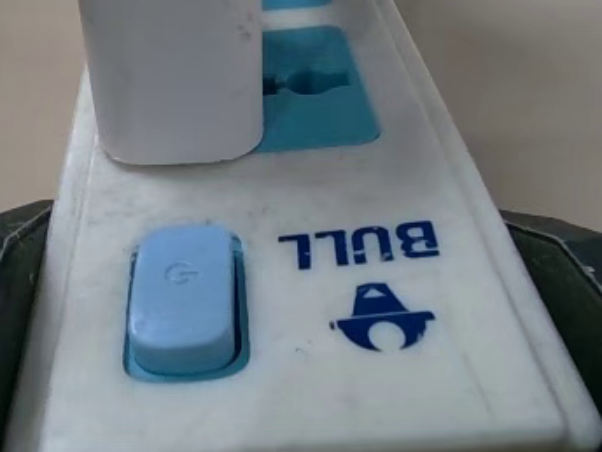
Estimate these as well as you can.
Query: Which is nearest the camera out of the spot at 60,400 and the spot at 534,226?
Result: Measured from the camera, the closer of the spot at 60,400 and the spot at 534,226 is the spot at 60,400.
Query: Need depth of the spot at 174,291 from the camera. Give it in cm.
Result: The camera depth at the spot at 174,291 is 7.0 centimetres.
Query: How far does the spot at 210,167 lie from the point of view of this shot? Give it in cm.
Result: The camera depth at the spot at 210,167 is 8.8 centimetres.
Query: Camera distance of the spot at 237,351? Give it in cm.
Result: The range from the camera to the spot at 237,351 is 6.9 centimetres.
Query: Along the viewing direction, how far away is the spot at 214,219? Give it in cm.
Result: The distance from the camera to the spot at 214,219 is 8.1 centimetres.
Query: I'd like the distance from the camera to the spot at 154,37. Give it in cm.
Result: The camera depth at the spot at 154,37 is 7.6 centimetres.
